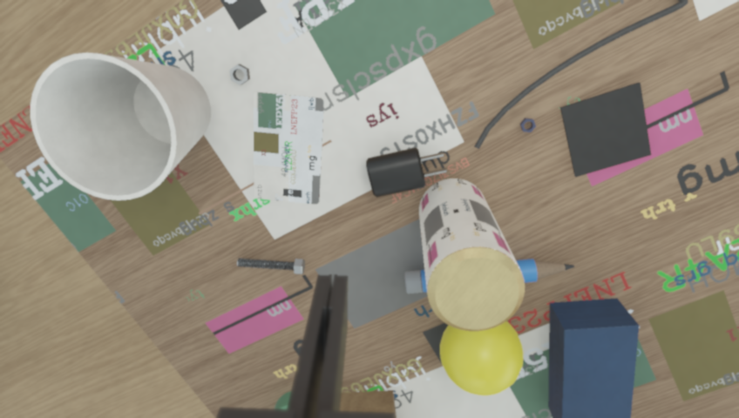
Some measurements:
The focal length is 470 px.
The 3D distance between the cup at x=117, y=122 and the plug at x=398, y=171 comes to 210 mm.
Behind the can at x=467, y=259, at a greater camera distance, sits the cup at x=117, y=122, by 97 mm.
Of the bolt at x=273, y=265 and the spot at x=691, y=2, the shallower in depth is the spot at x=691, y=2.
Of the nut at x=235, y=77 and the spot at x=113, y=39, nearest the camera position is the nut at x=235, y=77.
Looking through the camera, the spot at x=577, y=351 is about 376 mm away.
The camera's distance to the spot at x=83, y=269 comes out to 1363 mm.
